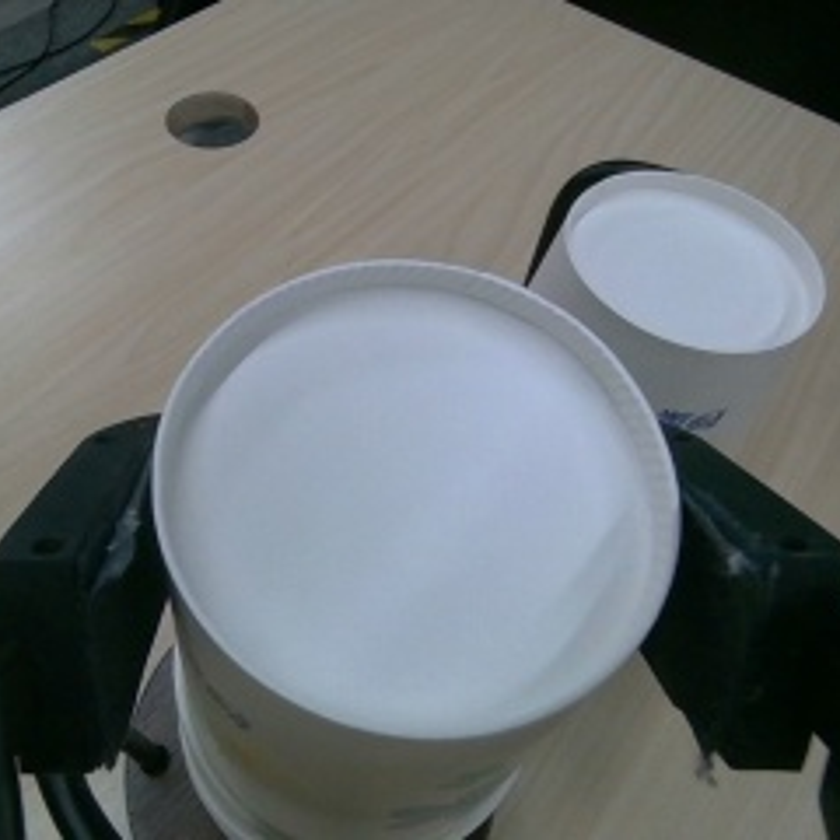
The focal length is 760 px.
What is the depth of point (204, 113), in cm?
40.7
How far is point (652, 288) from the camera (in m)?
0.15
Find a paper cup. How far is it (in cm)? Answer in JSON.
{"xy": [418, 484], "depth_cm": 8.2}
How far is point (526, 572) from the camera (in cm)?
7.7
